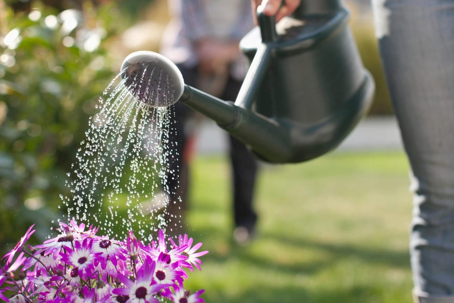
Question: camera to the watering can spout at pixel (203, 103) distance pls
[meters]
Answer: approximately 1.40 metres

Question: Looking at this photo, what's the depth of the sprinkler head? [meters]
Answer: approximately 1.34 metres

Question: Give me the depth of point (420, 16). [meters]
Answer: approximately 1.61 metres

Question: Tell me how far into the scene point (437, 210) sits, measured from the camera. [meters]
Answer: approximately 1.63 metres

